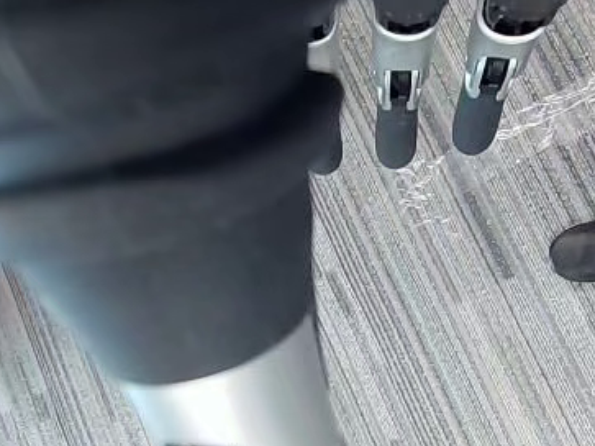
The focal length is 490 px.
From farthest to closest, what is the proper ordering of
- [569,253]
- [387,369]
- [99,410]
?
[99,410], [387,369], [569,253]

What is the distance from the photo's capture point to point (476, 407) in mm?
562

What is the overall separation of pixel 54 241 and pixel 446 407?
0.611m

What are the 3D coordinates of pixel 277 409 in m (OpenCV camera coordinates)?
(-0.003, 0.024, 0.062)

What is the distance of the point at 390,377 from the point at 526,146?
1.056ft

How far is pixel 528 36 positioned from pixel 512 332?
1.627ft

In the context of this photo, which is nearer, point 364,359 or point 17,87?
point 17,87

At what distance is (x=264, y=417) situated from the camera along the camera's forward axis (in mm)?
62

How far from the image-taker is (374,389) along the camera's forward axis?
2.040ft

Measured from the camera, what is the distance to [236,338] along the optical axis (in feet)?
0.183

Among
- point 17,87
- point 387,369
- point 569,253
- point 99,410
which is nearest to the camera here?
point 17,87

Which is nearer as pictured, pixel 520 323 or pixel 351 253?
pixel 520 323

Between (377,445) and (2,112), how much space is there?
65.8 cm

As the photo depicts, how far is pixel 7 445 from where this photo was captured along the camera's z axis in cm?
97.4

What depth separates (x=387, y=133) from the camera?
182mm

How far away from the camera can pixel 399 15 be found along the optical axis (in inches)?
4.68

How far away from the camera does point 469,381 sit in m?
0.568

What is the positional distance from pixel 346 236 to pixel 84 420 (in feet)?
1.935

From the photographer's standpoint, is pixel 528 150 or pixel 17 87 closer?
pixel 17 87

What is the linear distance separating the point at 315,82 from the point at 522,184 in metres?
0.561

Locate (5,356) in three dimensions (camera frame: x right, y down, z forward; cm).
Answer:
(-55.3, 25.7, 97.9)

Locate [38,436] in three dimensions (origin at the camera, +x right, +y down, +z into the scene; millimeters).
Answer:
(-479, 398, 931)

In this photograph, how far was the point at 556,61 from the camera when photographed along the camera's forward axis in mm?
545
